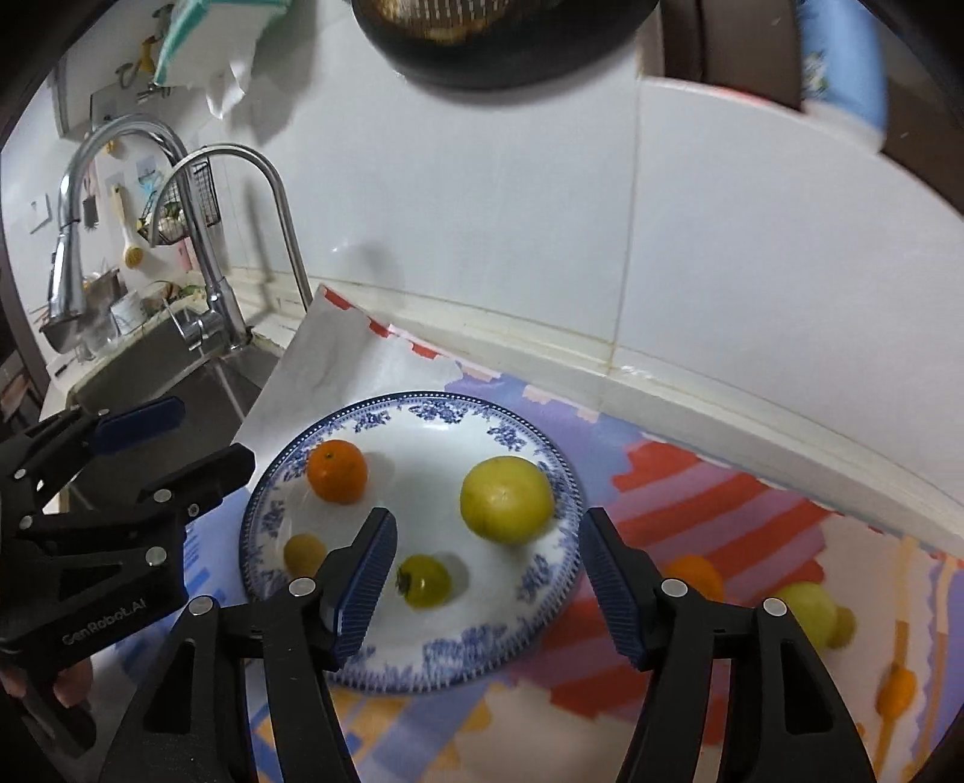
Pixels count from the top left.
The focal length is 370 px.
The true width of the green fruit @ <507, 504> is 50 millimeters.
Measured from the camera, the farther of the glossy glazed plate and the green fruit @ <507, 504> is the glossy glazed plate.
